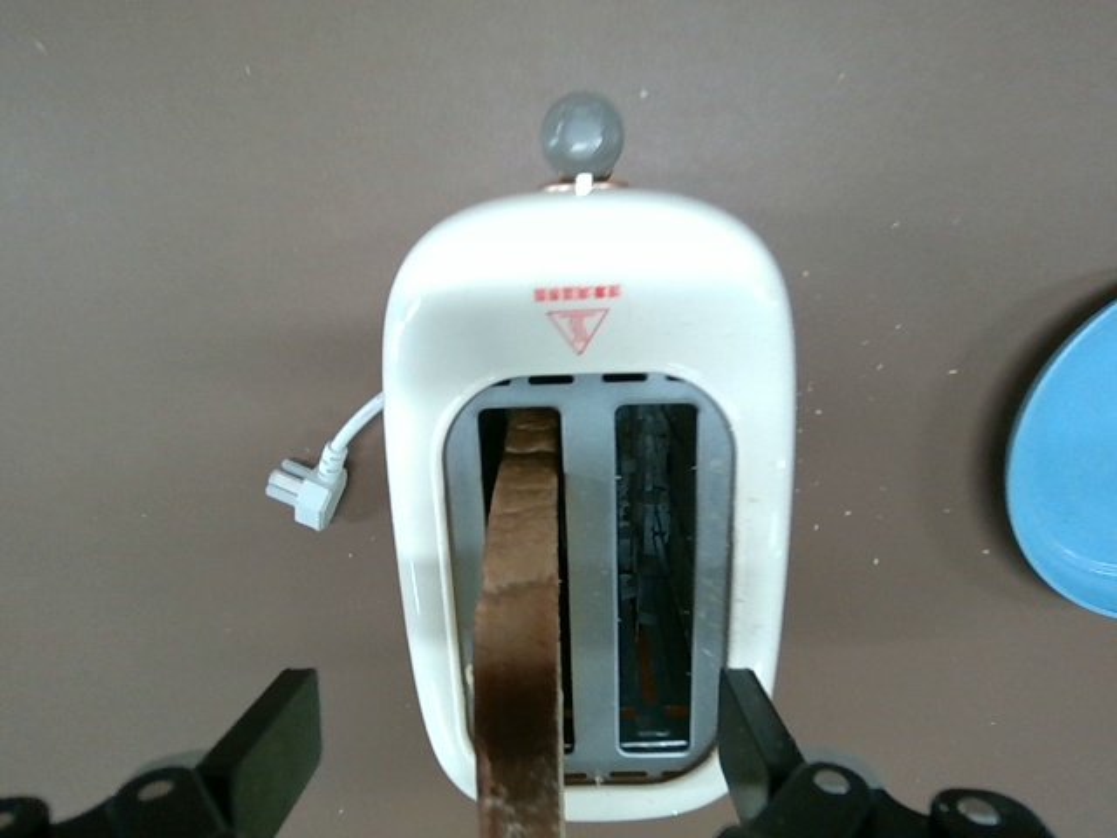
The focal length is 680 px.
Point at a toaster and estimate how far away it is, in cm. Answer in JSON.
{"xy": [585, 316], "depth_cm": 19.1}
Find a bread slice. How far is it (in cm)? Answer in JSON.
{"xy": [520, 645], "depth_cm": 15.3}
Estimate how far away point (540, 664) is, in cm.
15.1
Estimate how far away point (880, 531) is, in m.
0.385
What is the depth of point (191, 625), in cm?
41.3
